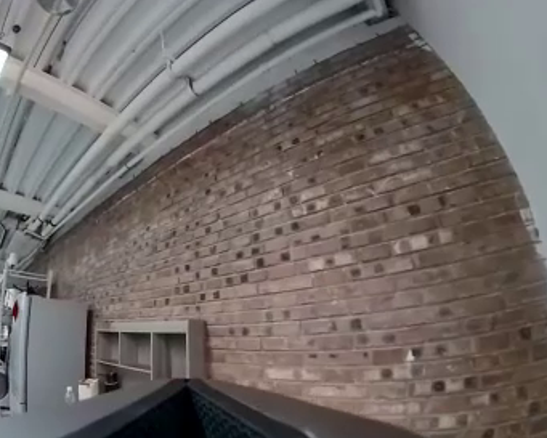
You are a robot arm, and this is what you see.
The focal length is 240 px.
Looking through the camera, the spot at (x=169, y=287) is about 1229 millimeters away.
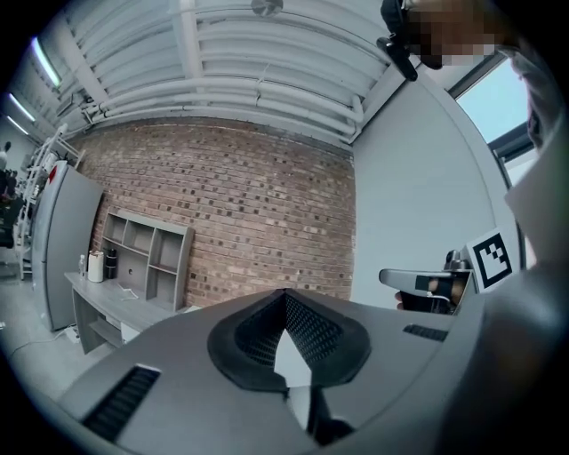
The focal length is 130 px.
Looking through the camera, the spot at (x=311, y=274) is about 1025 millimeters away.
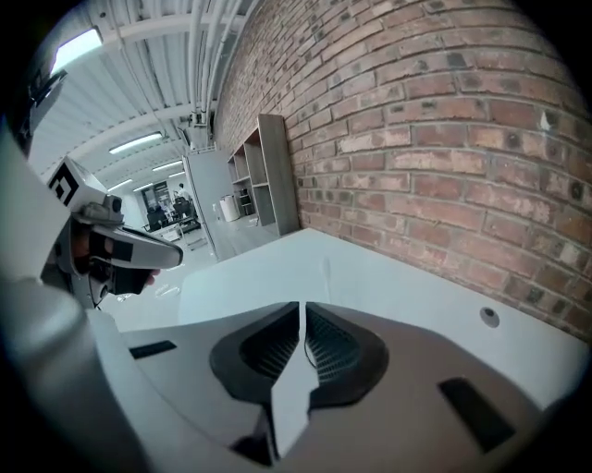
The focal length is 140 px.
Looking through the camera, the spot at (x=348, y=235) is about 510 millimeters away.
